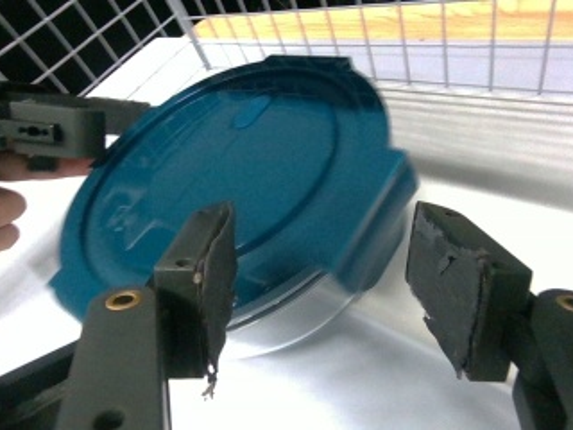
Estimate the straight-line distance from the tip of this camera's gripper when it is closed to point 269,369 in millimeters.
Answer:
99

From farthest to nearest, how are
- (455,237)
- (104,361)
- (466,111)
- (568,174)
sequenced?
(466,111)
(568,174)
(455,237)
(104,361)

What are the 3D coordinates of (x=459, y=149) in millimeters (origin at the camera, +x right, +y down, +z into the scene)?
(94, -36, 212)

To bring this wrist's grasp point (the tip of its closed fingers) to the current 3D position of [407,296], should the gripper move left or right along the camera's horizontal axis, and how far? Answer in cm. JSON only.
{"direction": "right", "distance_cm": 4.6}

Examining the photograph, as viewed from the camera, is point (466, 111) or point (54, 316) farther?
point (54, 316)

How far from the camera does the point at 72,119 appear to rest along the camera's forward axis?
0.578 ft

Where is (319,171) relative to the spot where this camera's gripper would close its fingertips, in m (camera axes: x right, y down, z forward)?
(0.004, -0.025, 0.034)

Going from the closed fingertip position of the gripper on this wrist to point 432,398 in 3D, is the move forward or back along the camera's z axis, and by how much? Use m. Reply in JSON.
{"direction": "forward", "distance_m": 0.042}

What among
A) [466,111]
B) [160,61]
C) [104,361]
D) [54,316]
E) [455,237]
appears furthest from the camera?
[160,61]

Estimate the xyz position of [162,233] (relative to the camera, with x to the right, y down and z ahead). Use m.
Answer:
(-0.052, 0.008, 0.162)

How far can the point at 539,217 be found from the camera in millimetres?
173

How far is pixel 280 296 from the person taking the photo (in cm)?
12.5

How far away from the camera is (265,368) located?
18.6 cm

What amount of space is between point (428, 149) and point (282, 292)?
5.51 inches

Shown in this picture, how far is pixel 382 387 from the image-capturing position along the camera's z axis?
16.3cm

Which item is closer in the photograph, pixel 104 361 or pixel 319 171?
pixel 104 361

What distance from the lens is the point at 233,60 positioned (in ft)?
1.27

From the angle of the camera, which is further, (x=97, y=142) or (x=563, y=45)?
(x=563, y=45)

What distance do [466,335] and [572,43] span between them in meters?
0.25

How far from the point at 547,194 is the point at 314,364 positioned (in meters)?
0.13

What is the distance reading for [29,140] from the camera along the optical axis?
0.18m

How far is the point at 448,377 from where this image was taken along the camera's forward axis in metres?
0.16

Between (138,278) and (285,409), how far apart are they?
0.09 m

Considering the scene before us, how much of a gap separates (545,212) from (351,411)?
12.2 cm

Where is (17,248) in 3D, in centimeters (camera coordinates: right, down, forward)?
(-22.9, 2.8, 32.5)

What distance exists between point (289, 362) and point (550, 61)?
23.0 centimetres

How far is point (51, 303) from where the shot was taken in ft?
0.87
